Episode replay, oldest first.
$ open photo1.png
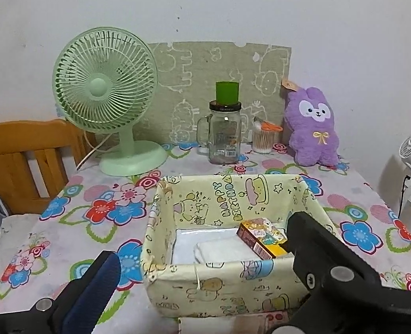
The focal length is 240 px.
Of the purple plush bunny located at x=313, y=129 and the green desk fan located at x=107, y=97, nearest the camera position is the green desk fan.
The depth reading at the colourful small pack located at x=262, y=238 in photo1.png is 11.4 inches.
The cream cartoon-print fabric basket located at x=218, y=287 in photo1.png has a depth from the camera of 7.7 inches.
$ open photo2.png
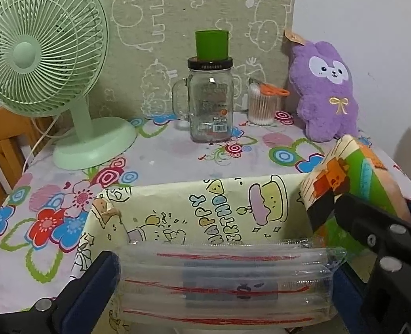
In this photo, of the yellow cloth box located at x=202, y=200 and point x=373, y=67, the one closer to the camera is the yellow cloth box located at x=202, y=200.
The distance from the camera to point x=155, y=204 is 6.8 inches.
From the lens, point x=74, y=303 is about 2.6 inches away.
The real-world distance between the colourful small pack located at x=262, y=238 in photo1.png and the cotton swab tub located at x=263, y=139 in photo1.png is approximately 14.3 inches.
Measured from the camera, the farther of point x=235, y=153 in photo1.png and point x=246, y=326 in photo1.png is point x=235, y=153 in photo1.png.
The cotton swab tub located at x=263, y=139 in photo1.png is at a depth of 23.9 inches.
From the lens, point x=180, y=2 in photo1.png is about 20.5 inches away.
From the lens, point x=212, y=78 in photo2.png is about 14.1 inches away.
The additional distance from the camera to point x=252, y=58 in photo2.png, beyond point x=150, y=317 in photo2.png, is 15.1 inches.
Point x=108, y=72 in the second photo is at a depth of 18.4 inches.
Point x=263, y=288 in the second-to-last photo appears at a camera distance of 8.1 inches.
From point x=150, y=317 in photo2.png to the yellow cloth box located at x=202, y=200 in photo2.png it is 3.8 inches.
